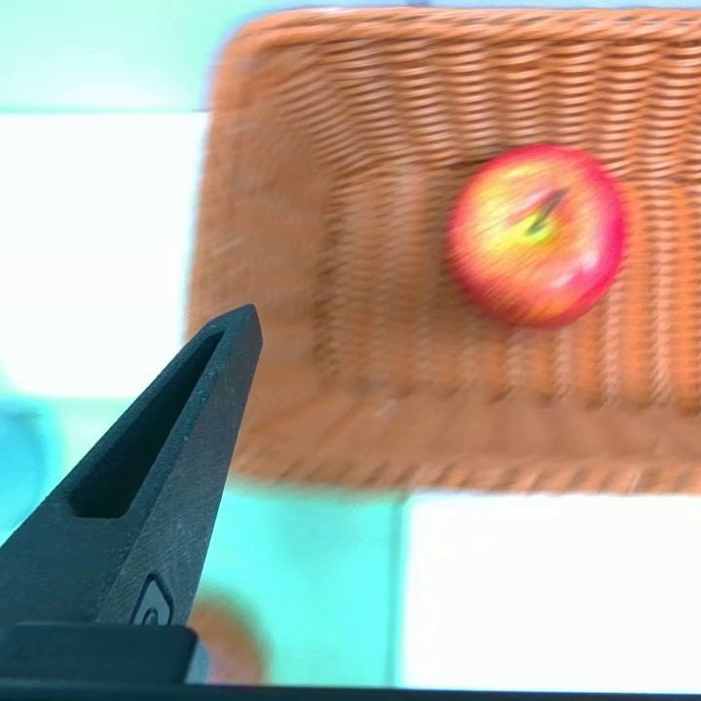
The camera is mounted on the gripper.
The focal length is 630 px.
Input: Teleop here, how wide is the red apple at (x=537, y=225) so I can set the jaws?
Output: Around 7.1 centimeters.
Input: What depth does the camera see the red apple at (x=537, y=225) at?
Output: Around 25.6 centimeters.
